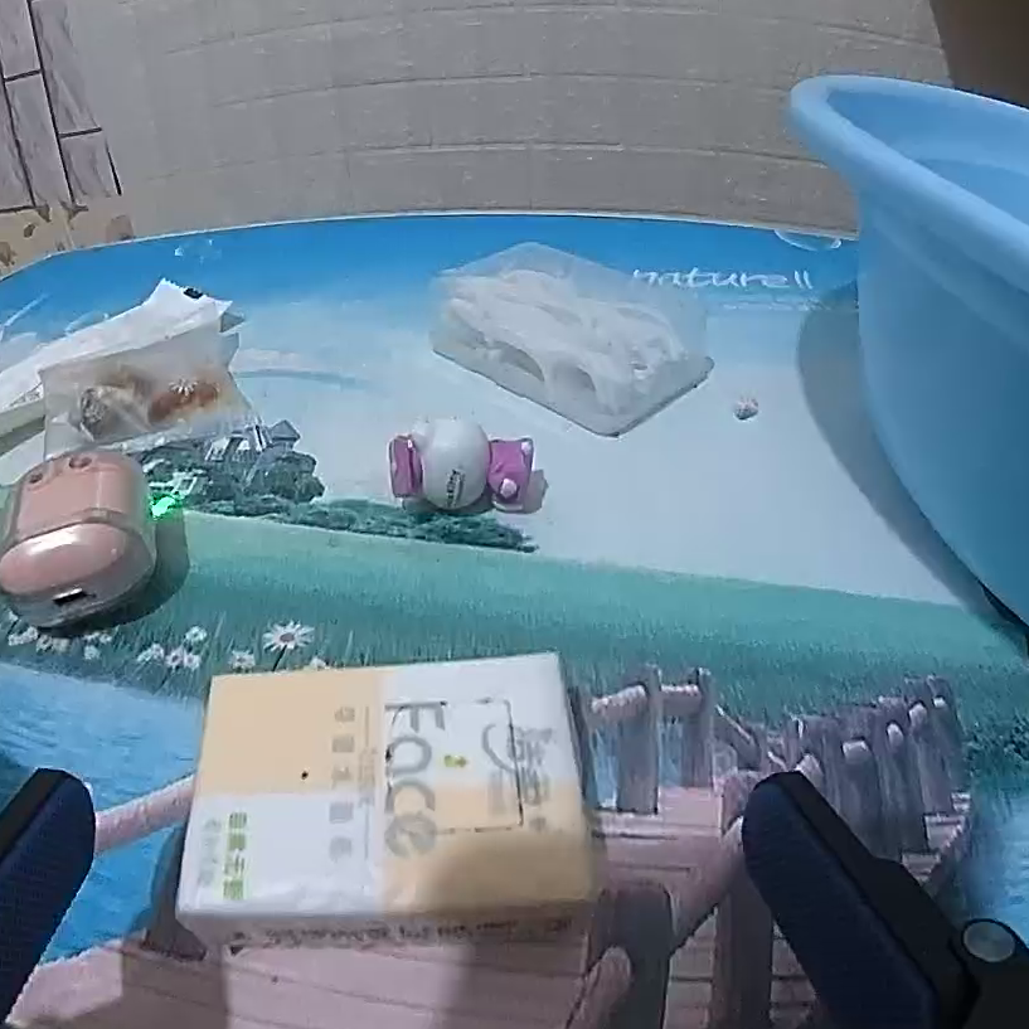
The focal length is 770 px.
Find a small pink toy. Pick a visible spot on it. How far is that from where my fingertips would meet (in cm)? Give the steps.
Where the fingertips would meet: at (424, 759), depth ≈ 12.9 cm
Small pink toy: at (447, 460), depth ≈ 17.9 cm
Ahead = object depth − fingertip depth = 17.9 − 12.9 = 5.0 cm
Right of the fingertips ≈ 0.6 cm
Down from the fingertips ≈ -5.7 cm
Distance = √(ahead² + right² + down²) = √(5.0² + 0.6² + (-5.7)²) = 7.6 cm
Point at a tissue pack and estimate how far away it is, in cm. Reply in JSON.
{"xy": [412, 800], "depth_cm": 11.3}
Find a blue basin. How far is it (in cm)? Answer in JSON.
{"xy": [1028, 295], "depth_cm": 8.9}
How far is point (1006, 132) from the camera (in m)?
0.194
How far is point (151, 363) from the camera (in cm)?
24.9
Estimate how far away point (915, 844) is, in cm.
11.4
